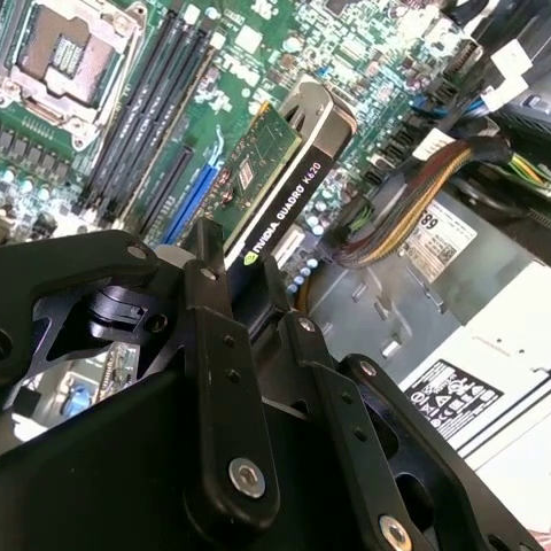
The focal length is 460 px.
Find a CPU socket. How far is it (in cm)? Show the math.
Location: (74, 52)
Opposite edges: (17, 40), (124, 82)
Apparent span = √((124 − 17)² + (82 − 40)²) = 115 px
Real span ≈ 7.0 cm
Depth = focal length × real span / apparent span = 460 × 7.0 / 115 = 28.0 cm
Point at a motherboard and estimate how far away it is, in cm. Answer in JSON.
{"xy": [48, 117], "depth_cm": 30.3}
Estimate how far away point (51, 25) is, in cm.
27.8
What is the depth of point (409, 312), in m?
0.262
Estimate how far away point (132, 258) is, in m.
0.108
